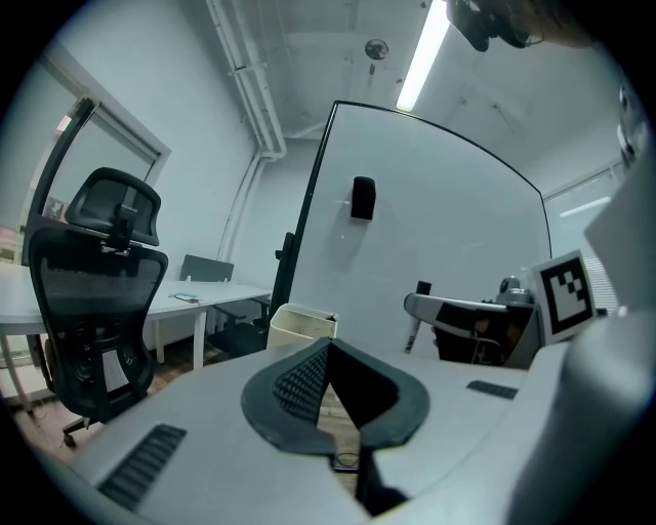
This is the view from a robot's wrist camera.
measured depth of the spot at pixel [360, 312] ... 346 mm
depth reading for the spot at pixel [420, 316] ... 143 mm
the spot at pixel [187, 244] vs the spot at pixel [245, 263] farther ... The spot at pixel [245, 263]
depth of the spot at pixel [383, 173] ... 384 mm
3D distance between the spot at pixel [187, 244] and the spot at pixel [245, 263] ... 789 mm
estimated 3D distance, the spot at pixel [345, 306] to the spot at pixel [383, 173] ... 369 mm
